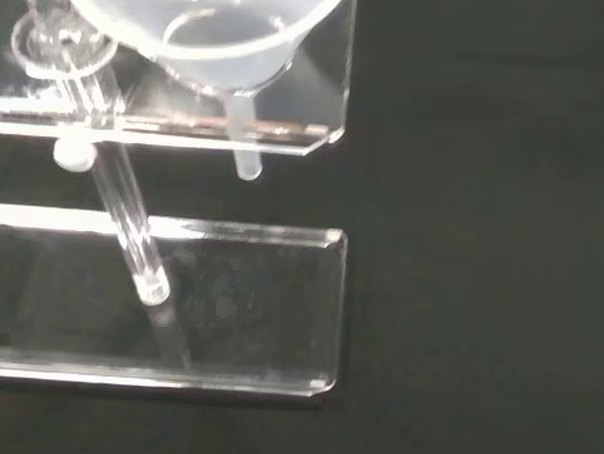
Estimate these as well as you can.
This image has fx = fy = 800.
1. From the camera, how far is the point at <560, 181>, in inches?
The point at <560, 181> sits about 18.8 inches away.
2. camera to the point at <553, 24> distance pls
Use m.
Approximately 0.558 metres.
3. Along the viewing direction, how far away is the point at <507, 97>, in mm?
Close to 518 millimetres.
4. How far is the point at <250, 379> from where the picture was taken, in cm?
The point at <250, 379> sits about 40.5 centimetres away.
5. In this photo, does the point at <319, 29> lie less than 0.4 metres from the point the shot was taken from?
Yes
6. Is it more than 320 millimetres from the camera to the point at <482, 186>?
Yes
